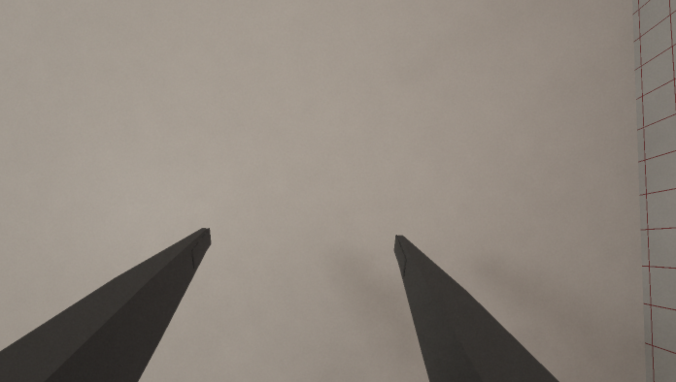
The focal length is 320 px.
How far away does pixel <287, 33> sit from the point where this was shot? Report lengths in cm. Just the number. 24.1
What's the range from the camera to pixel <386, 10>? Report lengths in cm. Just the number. 23.9
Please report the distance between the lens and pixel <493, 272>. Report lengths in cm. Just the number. 20.4
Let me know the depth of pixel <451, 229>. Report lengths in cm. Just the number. 21.0
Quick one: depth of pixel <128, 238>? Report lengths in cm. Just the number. 22.2
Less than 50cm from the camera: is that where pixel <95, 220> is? Yes
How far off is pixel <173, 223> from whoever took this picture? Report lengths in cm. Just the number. 22.1
